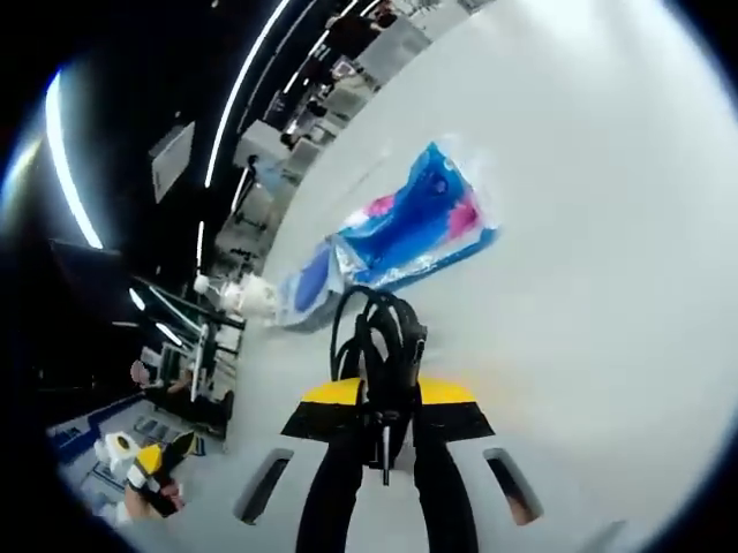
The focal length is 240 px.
Prompt: I'm trying to figure out if pixel (527, 233) or pixel (270, 202) is closer to the camera. Which?
[A] pixel (527, 233) [B] pixel (270, 202)
Response: [A]

Prompt: I'm trying to figure out if pixel (326, 270) or pixel (341, 315) is closer to the camera. Which?
[A] pixel (326, 270) [B] pixel (341, 315)
Response: [B]

Prompt: Pixel (341, 315) to pixel (300, 108), how far?
[A] 1490 cm [B] 745 cm [C] 373 cm
Response: [C]

Prompt: What's the range from the camera to pixel (302, 105)?
[A] 285 cm [B] 175 cm
Response: [A]

Prompt: What's the distance to pixel (300, 108) from the camera position?
[A] 575 cm [B] 142 cm [C] 286 cm [D] 71 cm
Response: [C]

Prompt: Tell me the distance between the camera and pixel (300, 97).
[A] 279 cm [B] 481 cm [C] 830 cm
Response: [A]

